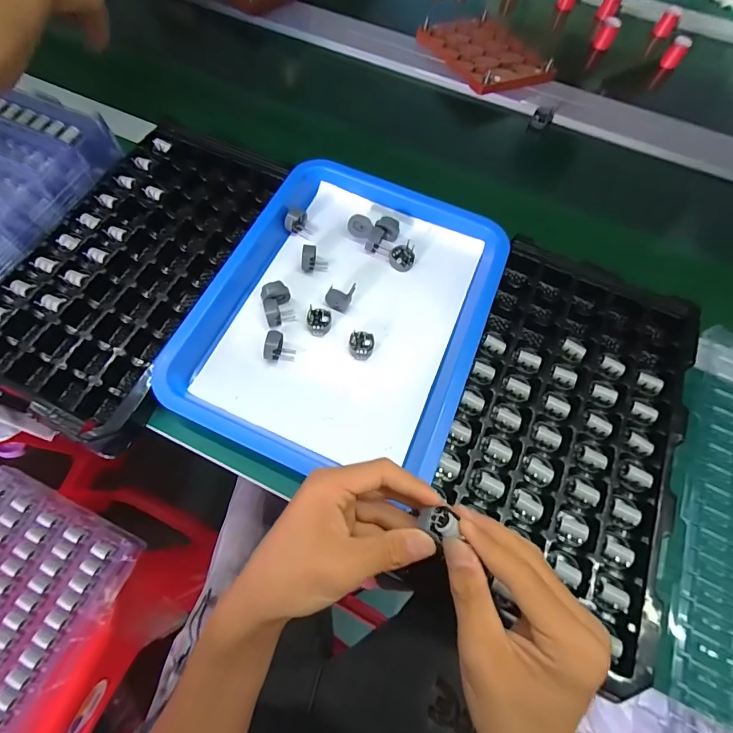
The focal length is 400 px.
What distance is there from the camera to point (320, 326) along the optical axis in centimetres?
40.7

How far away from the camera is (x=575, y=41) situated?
2.913 feet

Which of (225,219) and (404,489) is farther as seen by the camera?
(225,219)

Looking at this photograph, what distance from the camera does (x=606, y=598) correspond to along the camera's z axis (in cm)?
33.1

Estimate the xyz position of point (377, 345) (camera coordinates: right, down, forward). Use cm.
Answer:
(0.9, -2.3, 41.4)

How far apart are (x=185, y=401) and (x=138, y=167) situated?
0.30 meters

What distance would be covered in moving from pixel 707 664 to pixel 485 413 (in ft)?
0.77

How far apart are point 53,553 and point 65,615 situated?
72mm

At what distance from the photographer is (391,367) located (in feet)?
1.33

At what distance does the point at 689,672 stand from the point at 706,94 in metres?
1.06

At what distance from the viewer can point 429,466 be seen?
35.1 cm

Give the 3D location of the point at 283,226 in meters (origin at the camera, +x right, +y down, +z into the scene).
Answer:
(-0.096, -0.162, 0.447)

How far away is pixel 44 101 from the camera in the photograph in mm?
419

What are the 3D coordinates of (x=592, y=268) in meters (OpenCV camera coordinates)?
(0.243, -0.108, 0.442)

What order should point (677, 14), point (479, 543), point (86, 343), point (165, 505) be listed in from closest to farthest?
point (479, 543) → point (86, 343) → point (677, 14) → point (165, 505)

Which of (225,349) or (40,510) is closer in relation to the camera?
(225,349)

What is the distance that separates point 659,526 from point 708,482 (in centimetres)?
7.8

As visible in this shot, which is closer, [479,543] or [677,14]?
[479,543]

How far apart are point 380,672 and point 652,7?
1.11 m

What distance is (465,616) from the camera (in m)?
0.23

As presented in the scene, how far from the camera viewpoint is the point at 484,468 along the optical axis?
14.40 inches

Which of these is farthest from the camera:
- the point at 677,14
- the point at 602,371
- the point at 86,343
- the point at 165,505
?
the point at 165,505

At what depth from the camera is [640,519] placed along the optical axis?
13.95 inches
